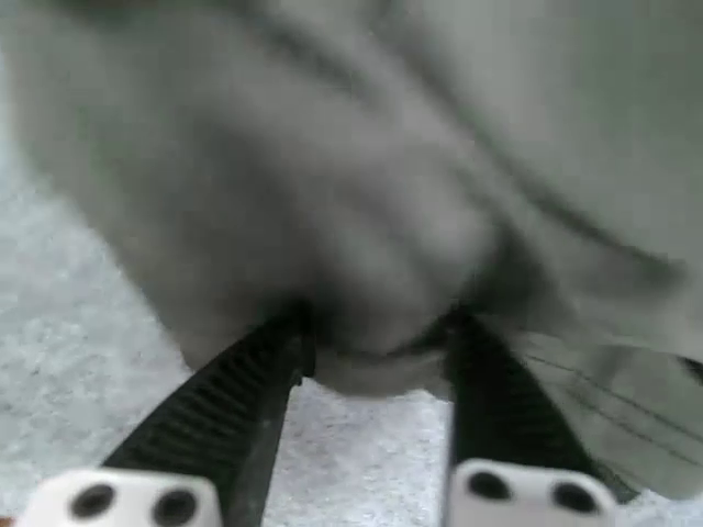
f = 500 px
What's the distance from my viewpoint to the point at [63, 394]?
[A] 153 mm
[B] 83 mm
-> A
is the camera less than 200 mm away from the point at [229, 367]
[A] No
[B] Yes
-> B
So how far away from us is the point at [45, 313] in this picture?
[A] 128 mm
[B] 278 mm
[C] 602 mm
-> A
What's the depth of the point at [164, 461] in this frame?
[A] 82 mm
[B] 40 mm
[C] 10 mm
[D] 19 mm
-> A
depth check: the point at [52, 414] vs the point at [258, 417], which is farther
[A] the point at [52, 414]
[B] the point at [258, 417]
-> A
